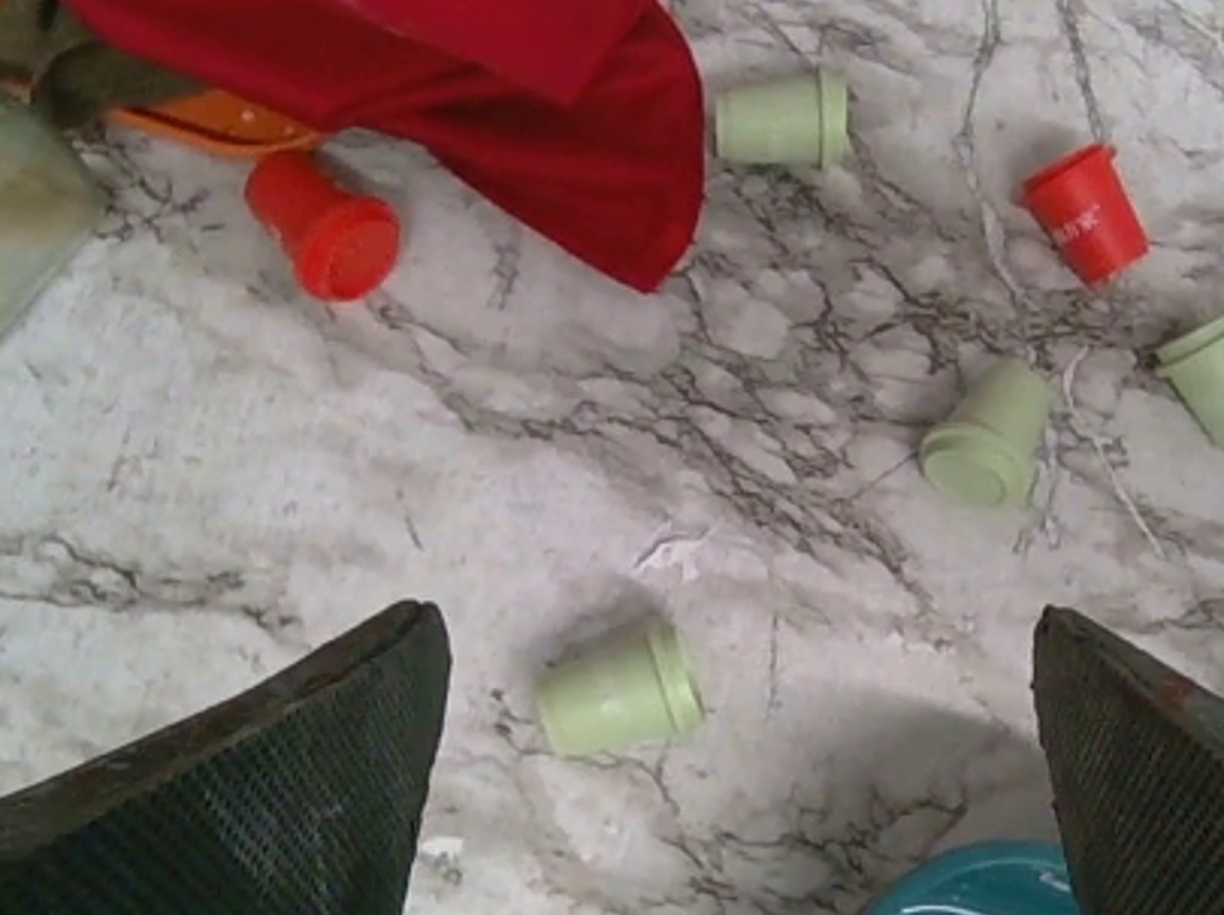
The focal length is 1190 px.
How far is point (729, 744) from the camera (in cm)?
35.6
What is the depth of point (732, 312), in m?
0.397
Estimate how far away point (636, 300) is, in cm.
39.2
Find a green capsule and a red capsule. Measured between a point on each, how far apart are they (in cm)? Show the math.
Green capsule: pixel (618, 690), depth ≈ 32.5 cm
Red capsule: pixel (327, 234), depth ≈ 34.7 cm
Difference in the image plane ≈ 15.7 cm
Depth difference = 34.7 − 32.5 = 2.2 cm
Total distance = √(difference in the image plane² + depth difference²) = √(15.7² + 2.2²) = 15.9 cm
